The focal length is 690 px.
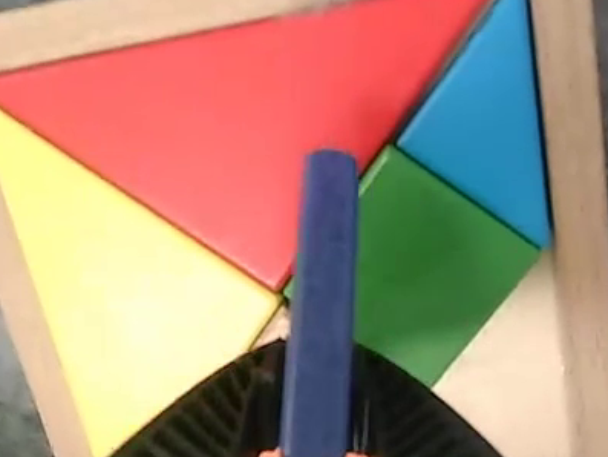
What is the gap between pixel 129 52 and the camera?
0.425 ft

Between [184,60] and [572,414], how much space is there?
4.11 inches

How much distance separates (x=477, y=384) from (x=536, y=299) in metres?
0.023

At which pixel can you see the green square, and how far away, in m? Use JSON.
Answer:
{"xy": [429, 263], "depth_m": 0.131}

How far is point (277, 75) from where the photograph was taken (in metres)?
0.126

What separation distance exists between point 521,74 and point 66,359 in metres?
0.109

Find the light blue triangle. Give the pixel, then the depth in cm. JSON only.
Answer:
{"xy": [493, 114], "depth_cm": 12.2}

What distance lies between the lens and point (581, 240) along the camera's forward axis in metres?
0.127

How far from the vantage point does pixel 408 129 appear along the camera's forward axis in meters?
0.125

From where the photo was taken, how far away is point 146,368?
14.8cm

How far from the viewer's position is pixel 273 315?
140 mm

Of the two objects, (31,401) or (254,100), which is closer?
(254,100)

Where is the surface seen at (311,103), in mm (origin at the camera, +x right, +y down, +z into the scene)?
(1, -22, 126)

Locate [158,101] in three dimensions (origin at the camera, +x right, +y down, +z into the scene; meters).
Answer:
(-0.027, -0.023, 0.131)

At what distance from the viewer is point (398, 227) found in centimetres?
13.0

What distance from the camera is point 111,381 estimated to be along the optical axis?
15.1 cm

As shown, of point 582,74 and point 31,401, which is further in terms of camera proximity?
point 31,401
